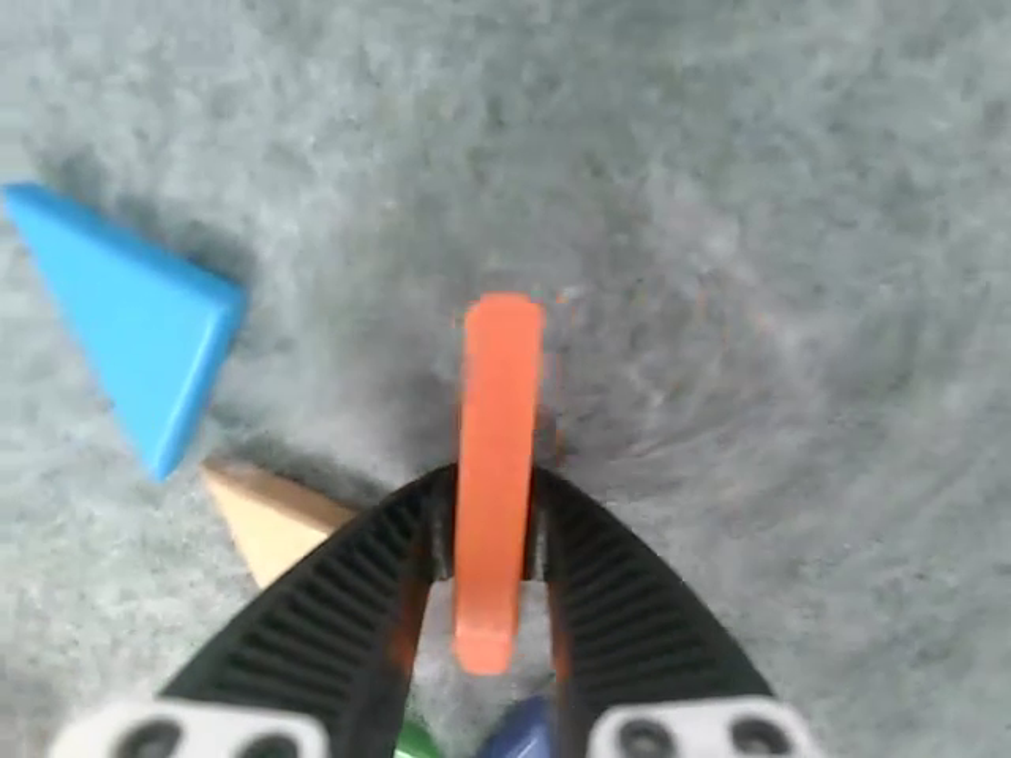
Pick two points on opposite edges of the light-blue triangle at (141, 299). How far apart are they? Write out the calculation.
Real size ≈ 2.2 cm
Edges: (75, 336), (203, 267)
Apparent size = sqrt((203 - 75)^2 + (336 - 267)^2) = 145 px
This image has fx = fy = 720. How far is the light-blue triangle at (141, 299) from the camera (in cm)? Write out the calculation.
Distance = focal length * real size / apparent size = 720 * 2.2 / 145 = 10.9 cm
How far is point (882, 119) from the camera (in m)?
0.10
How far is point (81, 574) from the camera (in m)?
0.13
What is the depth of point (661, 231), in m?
0.10
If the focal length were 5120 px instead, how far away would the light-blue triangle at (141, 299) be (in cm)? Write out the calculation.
Distance = focal length * real size / apparent size = 5120 * 2.2 / 145 = 77.7 cm
